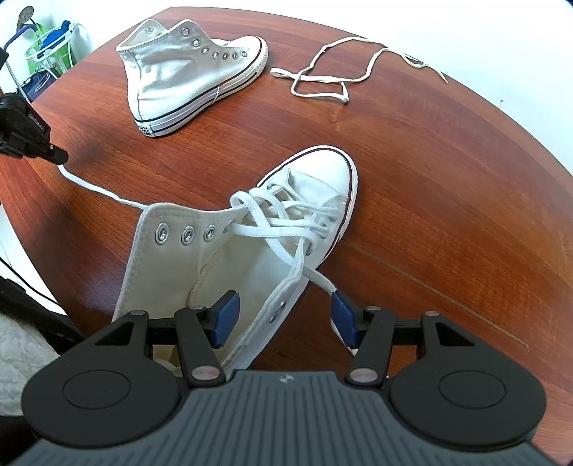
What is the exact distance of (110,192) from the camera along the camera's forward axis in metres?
0.265

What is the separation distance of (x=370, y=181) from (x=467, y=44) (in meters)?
0.426

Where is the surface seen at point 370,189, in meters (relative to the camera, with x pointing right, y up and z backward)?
(0.094, 0.047, -0.280)

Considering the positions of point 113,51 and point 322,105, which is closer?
point 322,105

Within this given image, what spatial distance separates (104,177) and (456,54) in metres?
0.662

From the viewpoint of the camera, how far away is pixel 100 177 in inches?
10.85

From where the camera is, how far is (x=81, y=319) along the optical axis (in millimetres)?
205

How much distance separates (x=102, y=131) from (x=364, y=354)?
1.391 ft

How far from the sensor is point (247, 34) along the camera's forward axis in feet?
1.440

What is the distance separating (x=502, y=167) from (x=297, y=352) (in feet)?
1.370

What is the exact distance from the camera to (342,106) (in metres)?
0.338

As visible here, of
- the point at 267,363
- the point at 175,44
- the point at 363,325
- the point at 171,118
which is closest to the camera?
the point at 363,325

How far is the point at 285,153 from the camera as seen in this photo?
29.5cm

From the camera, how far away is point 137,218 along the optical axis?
25.4 cm

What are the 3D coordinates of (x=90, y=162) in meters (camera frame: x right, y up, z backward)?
(-0.265, 0.095, -0.287)

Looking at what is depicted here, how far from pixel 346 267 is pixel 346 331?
0.146 metres

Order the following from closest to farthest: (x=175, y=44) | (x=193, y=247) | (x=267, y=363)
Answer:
(x=193, y=247)
(x=267, y=363)
(x=175, y=44)

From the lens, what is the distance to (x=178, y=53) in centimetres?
23.7

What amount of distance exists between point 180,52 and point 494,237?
44.0 centimetres

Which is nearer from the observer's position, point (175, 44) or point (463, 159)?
point (175, 44)

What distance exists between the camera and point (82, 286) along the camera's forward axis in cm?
21.9

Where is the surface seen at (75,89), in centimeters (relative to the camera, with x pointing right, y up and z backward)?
(-44.0, 30.3, -37.4)

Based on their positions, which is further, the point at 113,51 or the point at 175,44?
the point at 113,51
